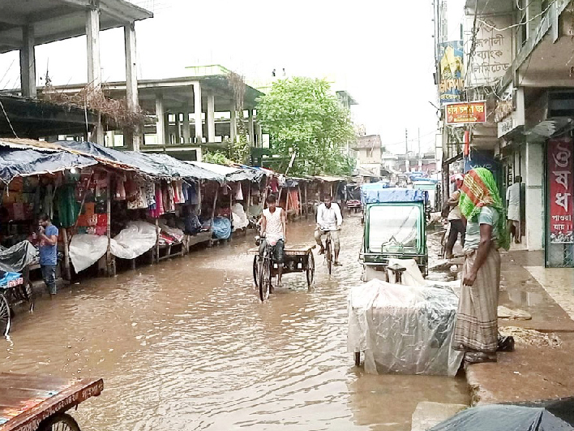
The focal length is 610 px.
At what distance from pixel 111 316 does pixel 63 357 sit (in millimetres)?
2391

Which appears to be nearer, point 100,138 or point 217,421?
point 217,421

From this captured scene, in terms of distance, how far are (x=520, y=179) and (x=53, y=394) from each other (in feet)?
54.4

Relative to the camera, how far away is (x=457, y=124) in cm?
1507

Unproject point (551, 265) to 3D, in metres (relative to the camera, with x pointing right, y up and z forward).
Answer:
(5.42, -1.03, 12.99)

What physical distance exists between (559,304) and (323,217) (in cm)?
663

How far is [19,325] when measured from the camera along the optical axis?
919 cm

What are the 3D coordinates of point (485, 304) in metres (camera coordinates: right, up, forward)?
(1.97, -0.89, 6.26)

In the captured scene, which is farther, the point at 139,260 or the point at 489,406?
the point at 139,260

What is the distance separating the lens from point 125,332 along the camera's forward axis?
880cm

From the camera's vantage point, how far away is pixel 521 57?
9629mm

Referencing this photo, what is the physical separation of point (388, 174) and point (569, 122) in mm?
68621

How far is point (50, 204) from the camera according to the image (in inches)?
497

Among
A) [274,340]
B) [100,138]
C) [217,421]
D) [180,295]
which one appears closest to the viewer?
[217,421]

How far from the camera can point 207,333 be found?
8.72 metres

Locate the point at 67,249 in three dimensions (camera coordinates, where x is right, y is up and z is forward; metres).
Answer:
(-4.89, -0.76, 13.19)

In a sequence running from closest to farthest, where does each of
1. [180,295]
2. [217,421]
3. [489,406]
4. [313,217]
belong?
[489,406] < [217,421] < [180,295] < [313,217]

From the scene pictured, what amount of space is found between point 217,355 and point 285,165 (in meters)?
30.4

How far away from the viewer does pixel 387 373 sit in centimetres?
647

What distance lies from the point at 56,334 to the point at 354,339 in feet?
15.2

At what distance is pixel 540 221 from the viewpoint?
52.8ft

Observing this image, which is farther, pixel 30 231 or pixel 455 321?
pixel 30 231

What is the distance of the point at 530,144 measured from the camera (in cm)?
1568
